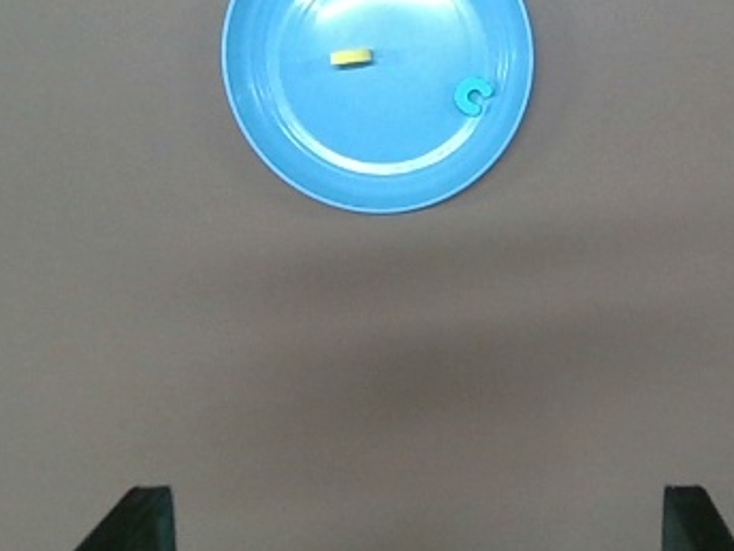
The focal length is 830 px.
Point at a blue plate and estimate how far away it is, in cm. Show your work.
Location: (374, 41)
Opposite edges: (222, 56), (532, 56)
Size in the image = 532 - 222 = 310 px
Real size ≈ 19.6 cm
Depth = focal length × real size / size in the image = 830 × 19.6 / 310 = 52.5 cm
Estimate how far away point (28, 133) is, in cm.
54.7
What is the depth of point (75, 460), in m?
0.584
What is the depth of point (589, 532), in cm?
60.4
